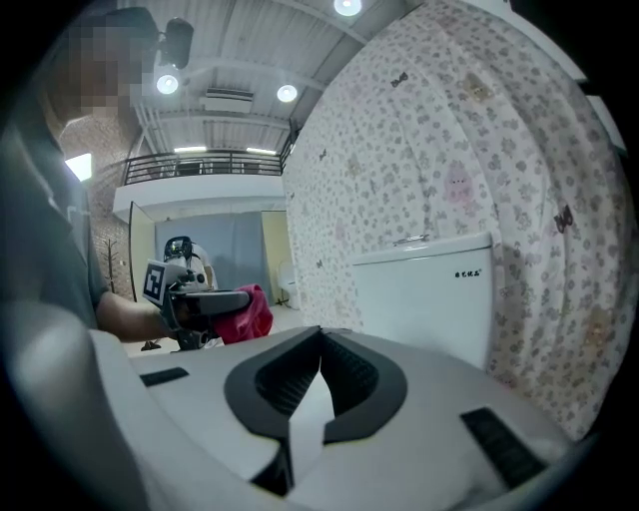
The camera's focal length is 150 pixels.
Camera-to-cloth at 251,313 range?
a) 14 inches
b) 8 inches
b
how far the cloth at 251,313 from the spot at 320,191
a) 36 inches
b) 6 inches
c) 10 inches
d) 19 inches
a
hey which is further back, the tank at 425,288 or the spot at 279,256
a) the tank at 425,288
b) the spot at 279,256
b
Please report the distance between the lens and the spot at 274,209.
a) 250 inches
b) 136 inches
b
Need to know the nearer one: the spot at 350,208 or the spot at 281,157.
a) the spot at 350,208
b) the spot at 281,157
a
What's the depth to the spot at 327,203?
a) 19 inches
b) 68 inches
c) 36 inches
c
How far does the camera sit from the spot at 320,191?
a) 38 inches
b) 58 inches
c) 16 inches
d) 24 inches
a
More than 5.3 inches between the camera and the spot at 199,290?
a) No
b) Yes
b
